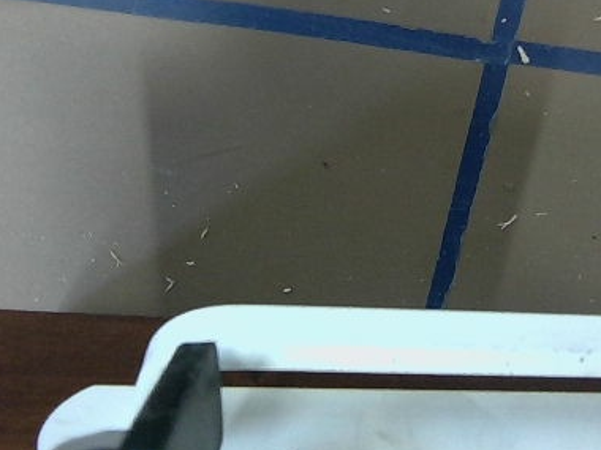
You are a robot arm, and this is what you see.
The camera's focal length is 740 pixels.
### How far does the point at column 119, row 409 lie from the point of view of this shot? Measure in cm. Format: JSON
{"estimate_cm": 19.6}

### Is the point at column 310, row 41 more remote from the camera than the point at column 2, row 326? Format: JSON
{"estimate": true}

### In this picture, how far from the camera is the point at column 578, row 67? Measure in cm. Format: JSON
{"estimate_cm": 28.3}

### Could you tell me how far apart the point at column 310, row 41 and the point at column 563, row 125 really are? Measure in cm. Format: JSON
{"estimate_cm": 11.1}

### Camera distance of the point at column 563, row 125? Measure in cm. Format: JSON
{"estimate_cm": 29.8}

